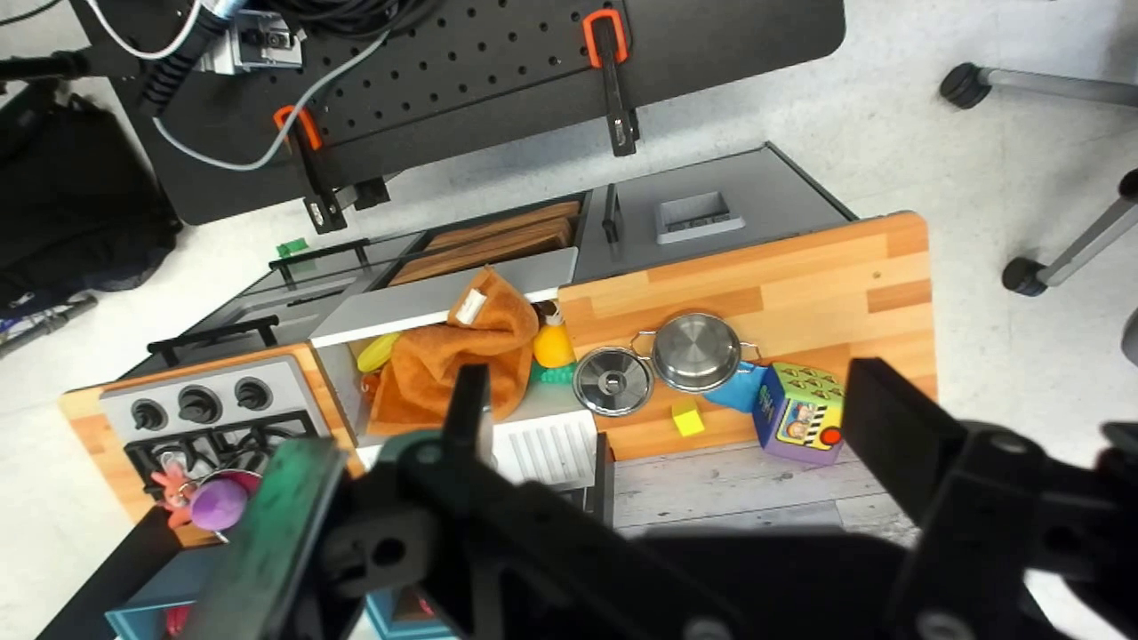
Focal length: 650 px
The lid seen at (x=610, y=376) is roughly 3.4 in across.
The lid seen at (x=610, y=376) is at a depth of 30.8 in.
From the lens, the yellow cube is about 30.5 in away.
